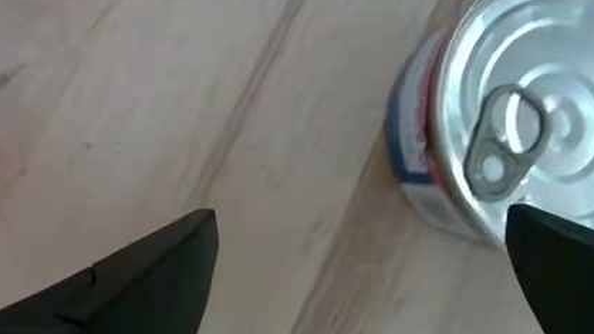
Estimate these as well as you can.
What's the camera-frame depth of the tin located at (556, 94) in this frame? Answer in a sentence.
From where the picture was taken, the tin located at (556, 94) is about 125 mm away.
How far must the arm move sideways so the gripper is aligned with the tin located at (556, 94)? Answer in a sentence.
To line the gripper up with the tin located at (556, 94), it needs to move 55 mm to the right.
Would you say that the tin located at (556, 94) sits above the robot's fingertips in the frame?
Yes.
